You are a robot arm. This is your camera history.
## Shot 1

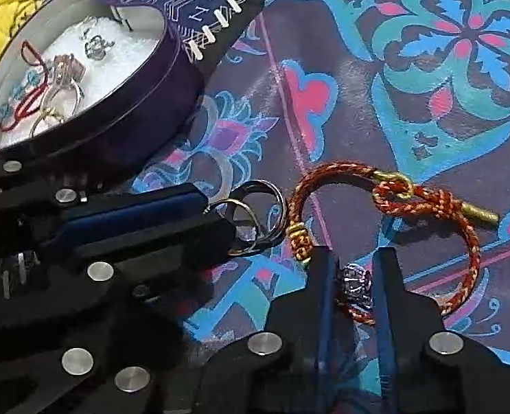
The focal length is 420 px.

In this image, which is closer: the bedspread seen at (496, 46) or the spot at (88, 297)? spot at (88, 297)
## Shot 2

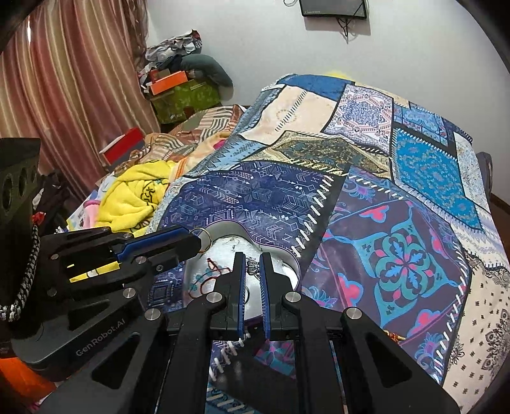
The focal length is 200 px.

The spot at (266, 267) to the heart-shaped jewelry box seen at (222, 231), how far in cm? 9
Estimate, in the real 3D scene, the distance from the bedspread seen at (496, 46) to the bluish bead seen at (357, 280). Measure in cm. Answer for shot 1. 9
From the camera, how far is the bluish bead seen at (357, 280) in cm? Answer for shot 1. 13
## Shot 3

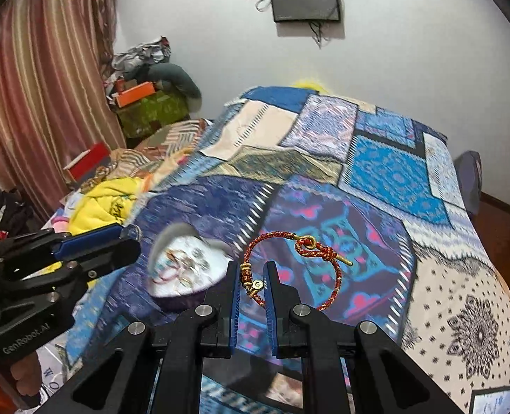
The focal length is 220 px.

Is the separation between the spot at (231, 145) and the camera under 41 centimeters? Nope.
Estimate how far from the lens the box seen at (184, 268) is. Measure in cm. 22
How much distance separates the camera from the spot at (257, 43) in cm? 114
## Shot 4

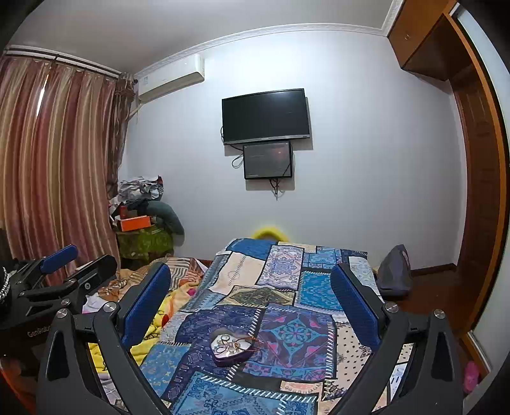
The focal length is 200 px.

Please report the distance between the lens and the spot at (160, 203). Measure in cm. 175
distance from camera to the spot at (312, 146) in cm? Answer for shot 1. 14
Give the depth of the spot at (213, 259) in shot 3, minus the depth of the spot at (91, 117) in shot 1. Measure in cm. 9
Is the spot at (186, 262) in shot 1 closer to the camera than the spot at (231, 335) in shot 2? Nope.
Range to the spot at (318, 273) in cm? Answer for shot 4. 80
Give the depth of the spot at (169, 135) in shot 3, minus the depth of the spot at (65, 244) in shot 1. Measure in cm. 93
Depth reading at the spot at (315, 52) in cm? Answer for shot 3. 104
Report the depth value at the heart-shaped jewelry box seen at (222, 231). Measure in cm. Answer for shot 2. 19
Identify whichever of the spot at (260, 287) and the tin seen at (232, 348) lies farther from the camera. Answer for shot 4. spot at (260, 287)
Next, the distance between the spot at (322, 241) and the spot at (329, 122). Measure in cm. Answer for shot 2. 39
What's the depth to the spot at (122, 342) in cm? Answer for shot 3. 5
